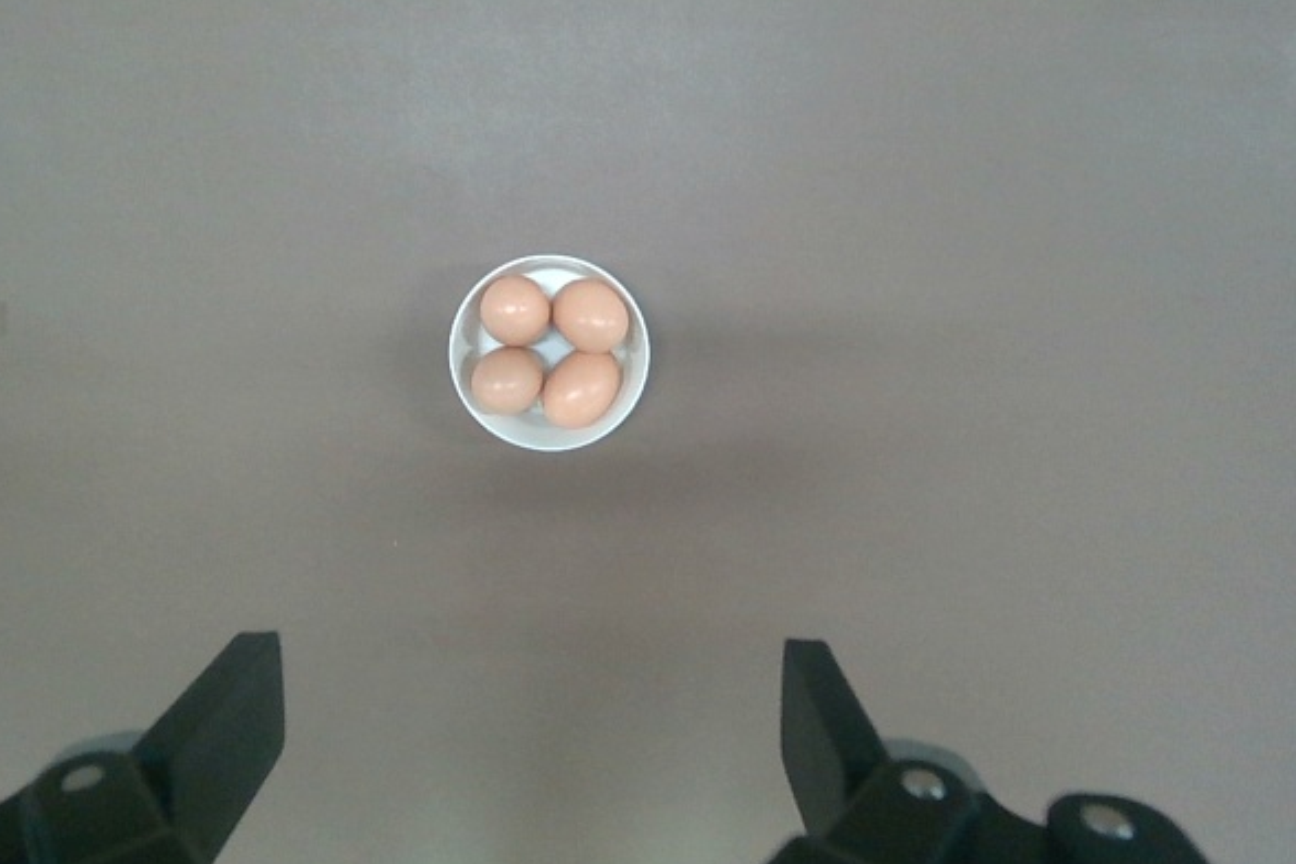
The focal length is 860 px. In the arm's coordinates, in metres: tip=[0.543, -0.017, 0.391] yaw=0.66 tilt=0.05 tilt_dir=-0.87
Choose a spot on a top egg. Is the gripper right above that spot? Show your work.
Top egg: pixel (514, 311)
Spot straight below the gripper: (571, 350)
Offset right in the picture ≈ -0.033 m
Offset up in the picture ≈ 0.027 m
Picture right, in the arm's axes = (cos(yaw), sin(yaw)) = (cos(0.66), sin(0.66)) = (0.790, 0.613)
Picture up, in the arm's axes = (-sin(yaw), cos(yaw)) = (-0.613, 0.790)
Move = offset right × picture right + offset up × picture up = -0.033 × (0.790, 0.613) + 0.027 × (-0.613, 0.790) = (-0.043, 0.001) m
Target = tip + move = (0.543, -0.017) + (-0.043, 0.001) = (0.500, -0.016) m
Length of the move = √((-0.043)² + 0.001²) = 0.043 m
Lined up (within 0.02 m)? 0.043 ≥ 0.02, so no
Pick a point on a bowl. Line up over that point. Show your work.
Bowl: pixel (530, 428)
Spot straight below the gripper: (571, 350)
Offset right in the picture ≈ -0.027 m
Offset up in the picture ≈ -0.048 m
Picture right, in the arm's axes = (cos(yaw), sin(yaw)) = (cos(0.66), sin(0.66)) = (0.790, 0.613)
Picture up, in the arm's axes = (-sin(yaw), cos(yaw)) = (-0.613, 0.790)
Move = offset right × picture right + offset up × picture up = -0.027 × (0.790, 0.613) + (-0.048) × (-0.613, 0.790) = (0.008, -0.054) m
Target = tip + move = (0.543, -0.017) + (0.008, -0.054) = (0.551, -0.071) m
Length of the move = √(0.008² + (-0.054)²) = 0.055 m
Already lined up (within 0.02 m)? 0.055 ≥ 0.02, so no
